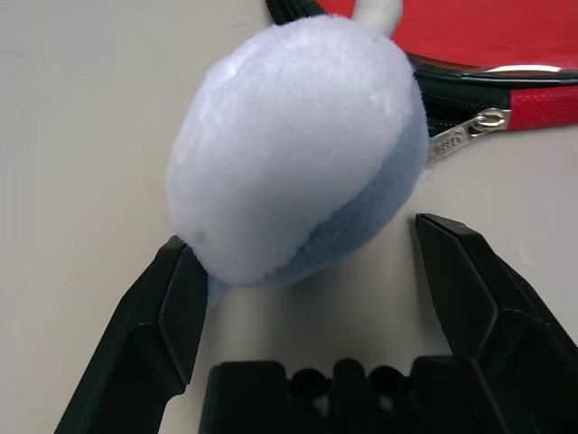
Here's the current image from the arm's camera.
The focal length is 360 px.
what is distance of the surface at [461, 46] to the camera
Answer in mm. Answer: 136 mm
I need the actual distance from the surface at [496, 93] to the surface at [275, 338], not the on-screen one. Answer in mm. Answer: 116 mm
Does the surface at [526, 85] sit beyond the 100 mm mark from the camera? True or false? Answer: True
